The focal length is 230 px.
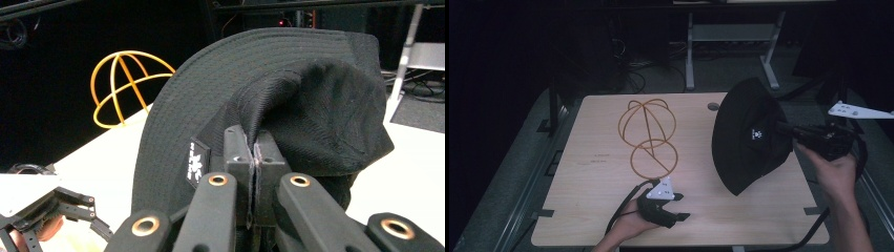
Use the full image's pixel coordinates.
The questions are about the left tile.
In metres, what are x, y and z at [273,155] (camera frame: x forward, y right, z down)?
(0.082, 0.019, 0.010)

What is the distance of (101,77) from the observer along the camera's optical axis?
1190 mm

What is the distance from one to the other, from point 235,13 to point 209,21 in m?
0.186

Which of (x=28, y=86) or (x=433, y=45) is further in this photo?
(x=433, y=45)

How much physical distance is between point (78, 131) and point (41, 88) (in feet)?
0.859

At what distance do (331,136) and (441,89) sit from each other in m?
2.122

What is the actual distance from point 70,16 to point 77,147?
0.645 m

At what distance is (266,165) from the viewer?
7.6 cm

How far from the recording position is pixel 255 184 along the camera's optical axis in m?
0.081

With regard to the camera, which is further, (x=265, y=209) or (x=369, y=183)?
(x=369, y=183)

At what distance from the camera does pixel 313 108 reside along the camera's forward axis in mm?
114

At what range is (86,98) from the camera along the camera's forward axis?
117.0 cm

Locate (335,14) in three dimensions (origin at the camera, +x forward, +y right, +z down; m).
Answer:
(1.485, 0.747, -0.733)

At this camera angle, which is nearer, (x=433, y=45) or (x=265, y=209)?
(x=265, y=209)

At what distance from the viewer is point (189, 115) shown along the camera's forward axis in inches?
5.97

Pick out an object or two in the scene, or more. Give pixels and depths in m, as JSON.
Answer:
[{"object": "hat", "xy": [293, 105], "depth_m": 0.111}]

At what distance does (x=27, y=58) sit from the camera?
955mm

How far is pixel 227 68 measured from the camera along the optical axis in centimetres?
15.1
